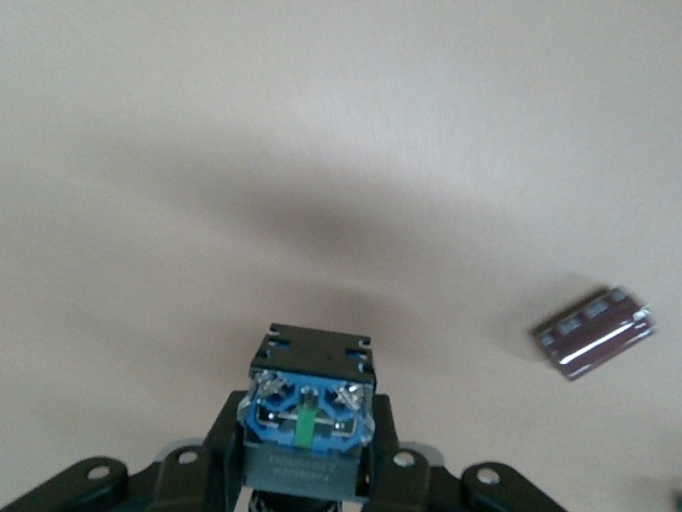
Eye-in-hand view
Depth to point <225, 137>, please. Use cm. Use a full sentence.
As far as I can tell, point <225, 137> is 26.4 centimetres from the camera.
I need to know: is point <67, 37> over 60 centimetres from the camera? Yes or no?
No.
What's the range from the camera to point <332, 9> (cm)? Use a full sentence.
As far as I can tell, point <332, 9> is 24.9 centimetres from the camera.
